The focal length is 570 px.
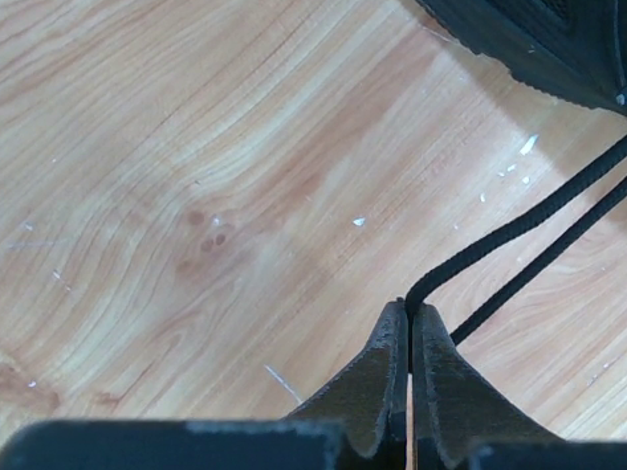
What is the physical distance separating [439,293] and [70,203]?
13.6 cm

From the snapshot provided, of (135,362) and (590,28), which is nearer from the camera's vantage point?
(590,28)

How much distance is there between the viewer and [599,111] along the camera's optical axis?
203 mm

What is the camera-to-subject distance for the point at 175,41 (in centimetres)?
20.5

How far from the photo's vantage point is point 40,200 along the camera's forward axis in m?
0.217

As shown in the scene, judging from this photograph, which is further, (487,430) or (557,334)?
(557,334)

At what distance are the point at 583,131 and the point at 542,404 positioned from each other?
0.114 meters

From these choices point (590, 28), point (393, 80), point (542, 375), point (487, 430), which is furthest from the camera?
point (542, 375)

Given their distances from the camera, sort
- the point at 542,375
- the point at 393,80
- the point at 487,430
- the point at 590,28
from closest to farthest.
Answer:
the point at 487,430 → the point at 590,28 → the point at 393,80 → the point at 542,375

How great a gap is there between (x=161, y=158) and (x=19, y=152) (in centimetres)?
4.6

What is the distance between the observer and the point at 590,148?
206 mm

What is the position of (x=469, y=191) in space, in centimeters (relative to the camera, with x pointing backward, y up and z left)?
(-21.1, 1.7, -5.9)

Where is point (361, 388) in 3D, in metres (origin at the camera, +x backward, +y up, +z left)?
(-0.089, -0.024, -0.008)

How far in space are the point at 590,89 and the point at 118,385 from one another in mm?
198

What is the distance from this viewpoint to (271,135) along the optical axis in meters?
0.210

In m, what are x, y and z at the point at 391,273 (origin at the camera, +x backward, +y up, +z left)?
(-0.219, -0.015, -0.030)

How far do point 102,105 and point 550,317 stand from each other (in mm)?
183

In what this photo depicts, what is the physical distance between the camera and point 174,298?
0.223 m

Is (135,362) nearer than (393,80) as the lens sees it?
No

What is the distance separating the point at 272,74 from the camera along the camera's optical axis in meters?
0.206

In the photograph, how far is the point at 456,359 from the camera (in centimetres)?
10.2

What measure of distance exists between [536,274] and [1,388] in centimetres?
20.6

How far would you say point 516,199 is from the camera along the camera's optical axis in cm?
21.1
